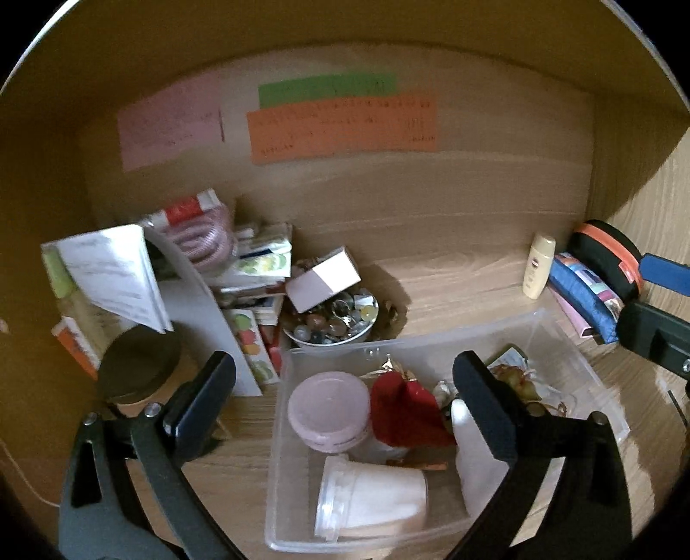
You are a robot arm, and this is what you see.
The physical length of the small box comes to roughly 3 in.
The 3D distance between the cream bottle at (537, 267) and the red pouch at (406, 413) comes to 12 in.
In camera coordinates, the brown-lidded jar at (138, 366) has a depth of 6 in.
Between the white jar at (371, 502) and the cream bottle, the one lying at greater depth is the cream bottle.
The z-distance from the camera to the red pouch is 7 in.
